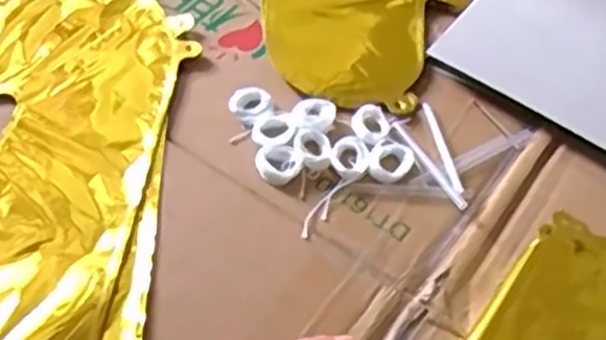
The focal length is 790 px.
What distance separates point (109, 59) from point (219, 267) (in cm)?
18.7

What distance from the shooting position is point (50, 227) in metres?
0.45

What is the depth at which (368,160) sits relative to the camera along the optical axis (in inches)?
19.96

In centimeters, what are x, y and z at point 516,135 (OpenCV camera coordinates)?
(14.3, -2.4, 54.3)

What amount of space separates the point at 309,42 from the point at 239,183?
13.6 cm

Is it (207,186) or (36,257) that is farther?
(207,186)

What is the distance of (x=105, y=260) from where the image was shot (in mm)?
440

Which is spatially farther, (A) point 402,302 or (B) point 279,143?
(B) point 279,143

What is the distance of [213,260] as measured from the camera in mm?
454

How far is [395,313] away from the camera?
44.5 centimetres

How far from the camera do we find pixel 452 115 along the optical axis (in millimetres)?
549

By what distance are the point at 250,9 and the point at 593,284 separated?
311 mm

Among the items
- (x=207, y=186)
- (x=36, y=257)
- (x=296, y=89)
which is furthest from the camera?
(x=296, y=89)

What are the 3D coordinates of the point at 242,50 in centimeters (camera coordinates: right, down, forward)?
(-4.3, -8.6, 57.0)

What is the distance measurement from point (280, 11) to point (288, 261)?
8.62 inches

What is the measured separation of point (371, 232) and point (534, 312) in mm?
101

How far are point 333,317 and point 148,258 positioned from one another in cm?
11.0

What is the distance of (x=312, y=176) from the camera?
0.50m

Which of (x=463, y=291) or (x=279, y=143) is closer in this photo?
(x=463, y=291)

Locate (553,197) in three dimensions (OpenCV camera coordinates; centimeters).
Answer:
(15.6, 1.7, 50.9)

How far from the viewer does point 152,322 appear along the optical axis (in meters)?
0.42

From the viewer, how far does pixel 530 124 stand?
21.69 inches

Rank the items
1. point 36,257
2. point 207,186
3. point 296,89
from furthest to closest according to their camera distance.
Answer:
point 296,89, point 207,186, point 36,257
